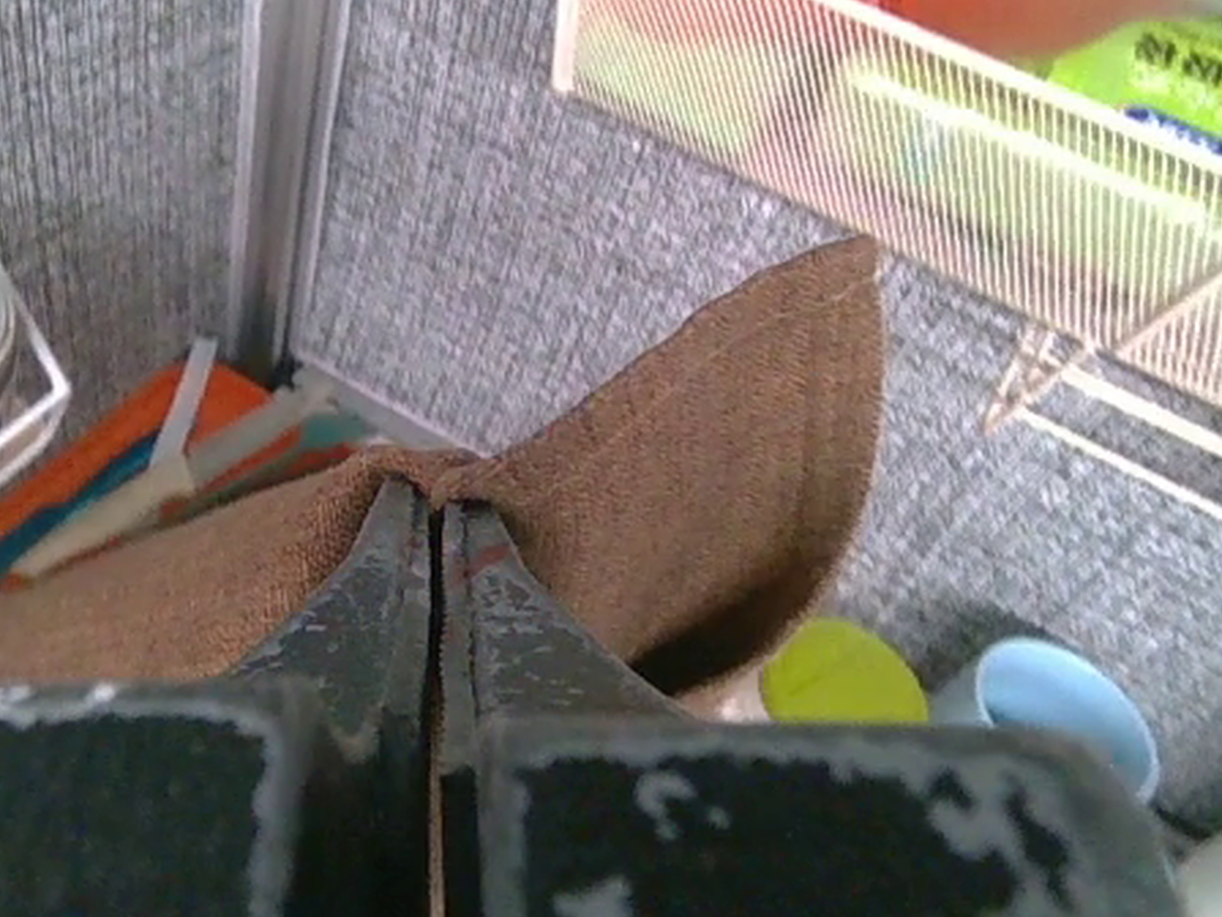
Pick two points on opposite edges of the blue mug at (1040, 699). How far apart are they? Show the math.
True size ≈ 9.5 cm
Endpoints: (963, 670), (1154, 743)
Size in pixels = √((1154 − 963)² + (743 − 670)²) = 204 px
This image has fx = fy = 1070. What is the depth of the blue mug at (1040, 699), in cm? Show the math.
Distance from the camera = focal length × true size ÷ size in pixels = 1070 × 9.5 ÷ 204 = 49.8 cm
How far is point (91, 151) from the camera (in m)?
0.496
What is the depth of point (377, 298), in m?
0.700
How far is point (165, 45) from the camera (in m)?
0.502
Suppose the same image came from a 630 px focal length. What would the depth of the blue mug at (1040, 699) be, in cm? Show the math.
Distance from the camera = focal length × true size ÷ size in pixels = 630 × 9.5 ÷ 204 = 29.3 cm
